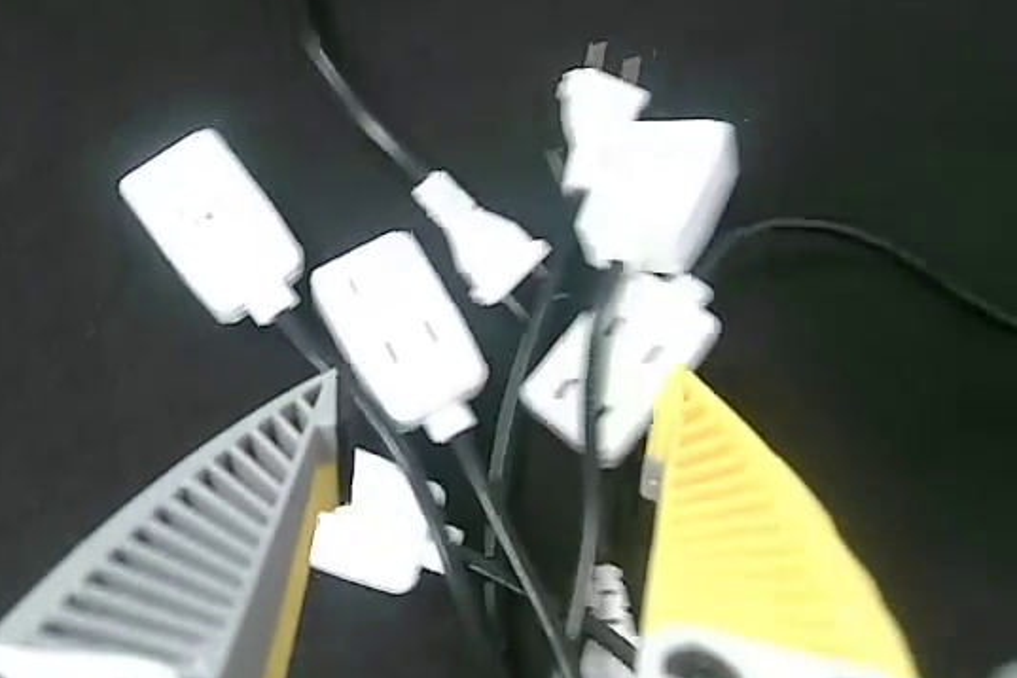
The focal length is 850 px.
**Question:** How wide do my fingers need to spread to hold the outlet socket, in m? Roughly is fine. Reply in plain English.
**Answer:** About 0.03 meters, judging by the image.

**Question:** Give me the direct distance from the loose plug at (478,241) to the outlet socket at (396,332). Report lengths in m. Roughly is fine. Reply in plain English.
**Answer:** About 0.04 meters apart.

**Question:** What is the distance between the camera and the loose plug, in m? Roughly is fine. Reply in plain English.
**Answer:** Maybe 0.24 meters.

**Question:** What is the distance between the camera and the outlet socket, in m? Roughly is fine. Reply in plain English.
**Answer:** About 0.22 meters.

